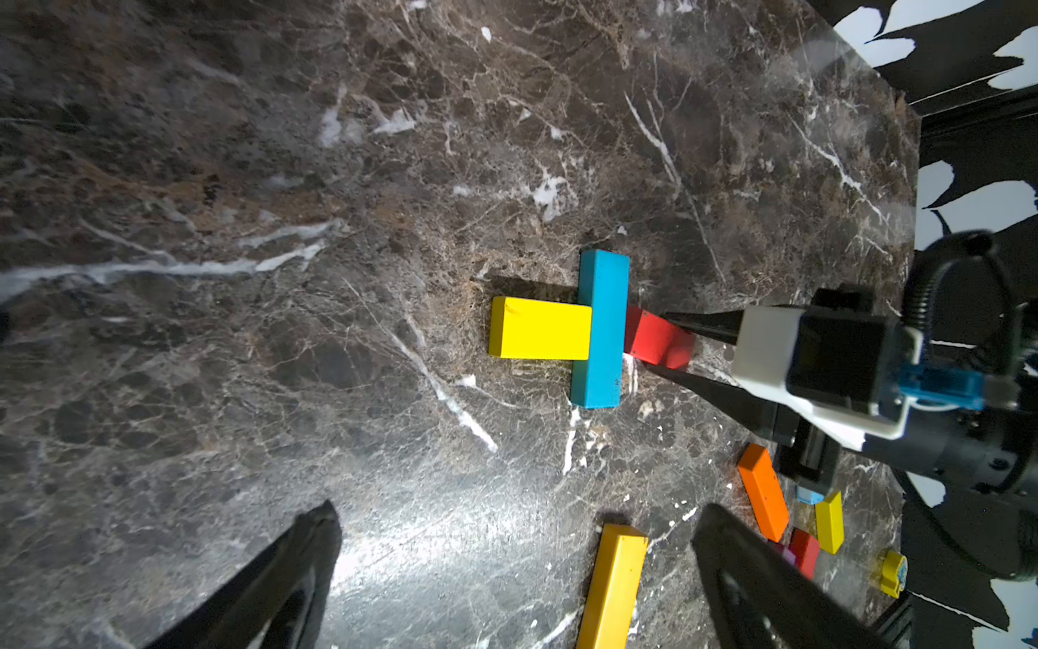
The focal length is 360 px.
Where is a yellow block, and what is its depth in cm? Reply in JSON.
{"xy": [538, 329], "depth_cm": 19.8}
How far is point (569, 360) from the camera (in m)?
0.23
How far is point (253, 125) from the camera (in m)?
0.14
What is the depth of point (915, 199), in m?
0.56
